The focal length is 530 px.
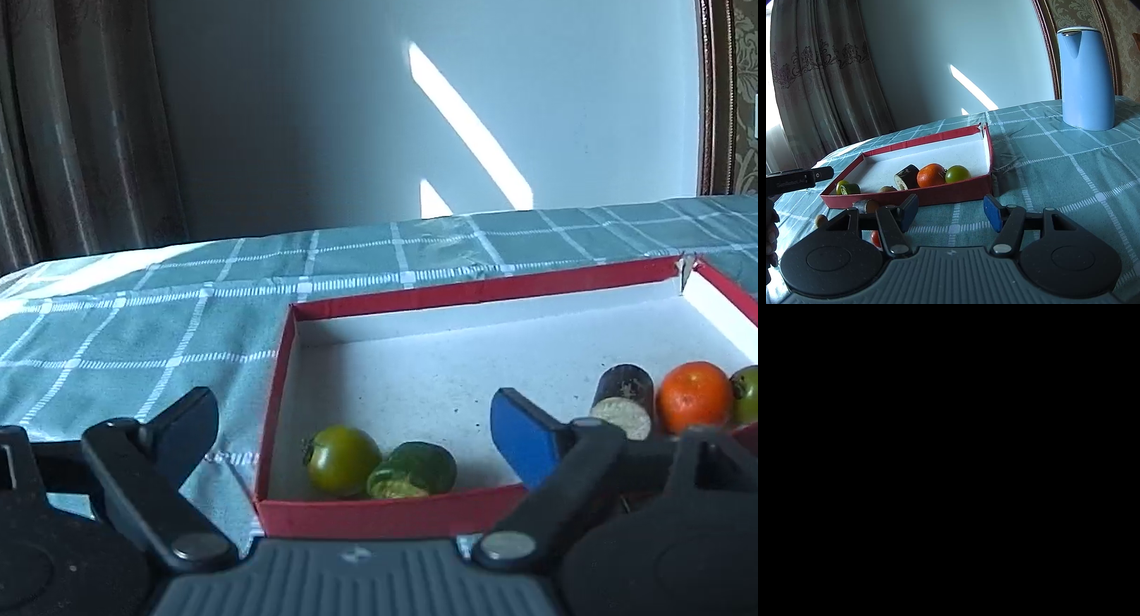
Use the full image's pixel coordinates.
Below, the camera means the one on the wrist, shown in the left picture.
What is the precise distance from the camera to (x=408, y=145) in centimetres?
109.2

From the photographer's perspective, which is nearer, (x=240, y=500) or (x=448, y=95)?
(x=240, y=500)

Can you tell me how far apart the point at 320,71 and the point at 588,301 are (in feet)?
2.926

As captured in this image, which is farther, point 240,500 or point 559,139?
point 559,139

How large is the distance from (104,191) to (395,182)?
66.1cm

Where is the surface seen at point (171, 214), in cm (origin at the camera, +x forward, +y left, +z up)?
(124.2, 52.1, 23.1)

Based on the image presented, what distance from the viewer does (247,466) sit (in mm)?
267

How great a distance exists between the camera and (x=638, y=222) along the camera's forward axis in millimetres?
555

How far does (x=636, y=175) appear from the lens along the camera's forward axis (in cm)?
99.5

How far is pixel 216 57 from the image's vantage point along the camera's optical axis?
1074mm

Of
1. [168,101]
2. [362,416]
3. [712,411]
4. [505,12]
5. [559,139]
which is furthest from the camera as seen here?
[168,101]

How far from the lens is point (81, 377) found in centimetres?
34.8

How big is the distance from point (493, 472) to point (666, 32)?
1.006m

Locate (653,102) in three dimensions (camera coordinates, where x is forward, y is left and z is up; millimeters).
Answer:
(913, -568, 407)

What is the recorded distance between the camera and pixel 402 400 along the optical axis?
0.308 m

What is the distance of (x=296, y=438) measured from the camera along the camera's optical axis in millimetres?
279

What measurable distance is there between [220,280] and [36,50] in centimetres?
67.6

